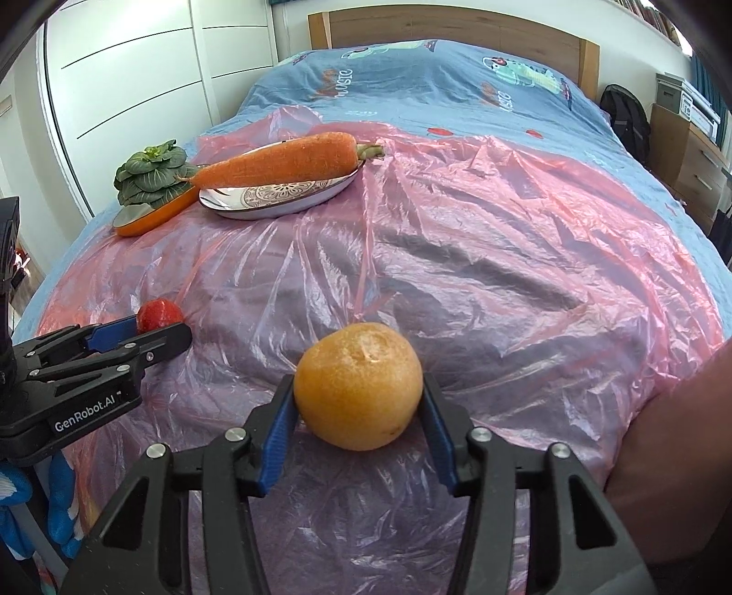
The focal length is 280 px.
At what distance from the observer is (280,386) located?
0.342 ft

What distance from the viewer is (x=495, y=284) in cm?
14.1

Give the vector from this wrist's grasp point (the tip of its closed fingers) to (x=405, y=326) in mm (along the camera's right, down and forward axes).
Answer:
(22, -28, 4)

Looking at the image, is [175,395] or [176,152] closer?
[175,395]

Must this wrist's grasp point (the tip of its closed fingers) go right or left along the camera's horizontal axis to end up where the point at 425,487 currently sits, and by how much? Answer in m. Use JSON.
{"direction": "right", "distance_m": 0.025}

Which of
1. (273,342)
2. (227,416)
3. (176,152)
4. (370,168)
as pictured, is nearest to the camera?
(227,416)

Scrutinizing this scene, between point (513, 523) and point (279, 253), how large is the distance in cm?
18.8

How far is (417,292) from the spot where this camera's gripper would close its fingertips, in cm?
5.6

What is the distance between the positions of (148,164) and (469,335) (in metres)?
0.40

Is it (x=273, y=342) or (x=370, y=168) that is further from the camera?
(x=370, y=168)

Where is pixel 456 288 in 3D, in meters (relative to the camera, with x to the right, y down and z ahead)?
(0.053, -0.010, 0.143)

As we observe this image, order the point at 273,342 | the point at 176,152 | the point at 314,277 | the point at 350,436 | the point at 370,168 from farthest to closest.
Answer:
1. the point at 176,152
2. the point at 370,168
3. the point at 314,277
4. the point at 273,342
5. the point at 350,436

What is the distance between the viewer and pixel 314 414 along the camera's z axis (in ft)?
0.30

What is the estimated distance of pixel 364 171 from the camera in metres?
0.25

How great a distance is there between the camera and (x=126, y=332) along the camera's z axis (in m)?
0.15

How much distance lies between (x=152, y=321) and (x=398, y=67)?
96.3cm

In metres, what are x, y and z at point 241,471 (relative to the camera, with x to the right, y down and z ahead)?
(-0.032, 0.045, 0.063)

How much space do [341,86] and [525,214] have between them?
85.5cm

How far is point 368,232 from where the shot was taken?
0.18 m

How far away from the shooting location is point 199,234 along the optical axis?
0.720ft

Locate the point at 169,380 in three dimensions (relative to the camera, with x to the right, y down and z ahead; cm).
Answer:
(-10.8, 4.2, 13.2)

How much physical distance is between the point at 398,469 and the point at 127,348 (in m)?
0.14

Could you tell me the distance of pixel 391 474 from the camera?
0.320 ft

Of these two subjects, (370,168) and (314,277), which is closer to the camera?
(314,277)

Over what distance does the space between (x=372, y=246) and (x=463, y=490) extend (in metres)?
0.14

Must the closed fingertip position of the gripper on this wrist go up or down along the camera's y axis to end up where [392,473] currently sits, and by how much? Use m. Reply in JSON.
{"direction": "down", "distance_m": 0.029}

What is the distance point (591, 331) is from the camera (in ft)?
0.35
